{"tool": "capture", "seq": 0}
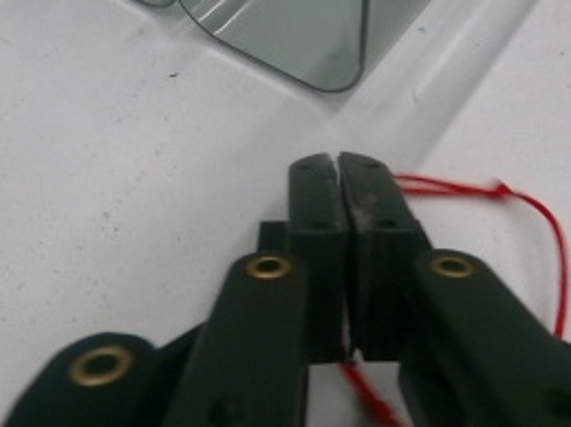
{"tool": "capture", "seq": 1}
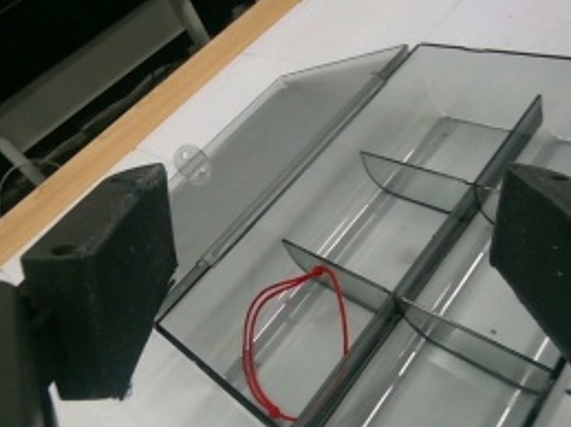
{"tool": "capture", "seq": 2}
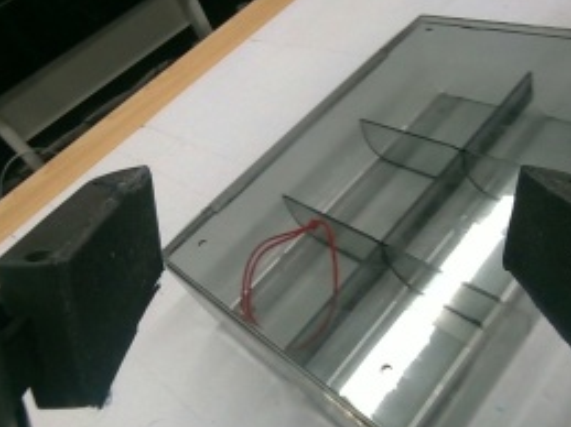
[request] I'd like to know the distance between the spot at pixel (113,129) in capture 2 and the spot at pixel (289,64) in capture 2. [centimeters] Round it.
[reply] 17 cm
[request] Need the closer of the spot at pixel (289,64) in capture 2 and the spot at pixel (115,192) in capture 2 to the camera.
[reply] the spot at pixel (115,192) in capture 2
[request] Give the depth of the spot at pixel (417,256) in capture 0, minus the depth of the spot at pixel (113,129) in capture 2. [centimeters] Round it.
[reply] -36 cm
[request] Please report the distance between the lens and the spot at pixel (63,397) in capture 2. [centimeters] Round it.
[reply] 8 cm
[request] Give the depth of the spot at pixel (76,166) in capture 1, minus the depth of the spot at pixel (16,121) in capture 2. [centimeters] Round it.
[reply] -107 cm
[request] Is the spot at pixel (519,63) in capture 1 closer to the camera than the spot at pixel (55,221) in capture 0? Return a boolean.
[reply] false
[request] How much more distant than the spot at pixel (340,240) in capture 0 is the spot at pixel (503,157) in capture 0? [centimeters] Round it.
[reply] 3 cm
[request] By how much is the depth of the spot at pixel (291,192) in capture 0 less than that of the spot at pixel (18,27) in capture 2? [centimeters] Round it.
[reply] 133 cm
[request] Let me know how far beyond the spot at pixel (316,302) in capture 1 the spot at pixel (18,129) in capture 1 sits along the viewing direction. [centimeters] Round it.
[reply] 127 cm
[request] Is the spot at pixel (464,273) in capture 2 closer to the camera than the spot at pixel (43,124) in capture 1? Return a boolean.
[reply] true
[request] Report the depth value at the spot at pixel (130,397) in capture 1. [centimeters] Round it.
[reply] 21 cm
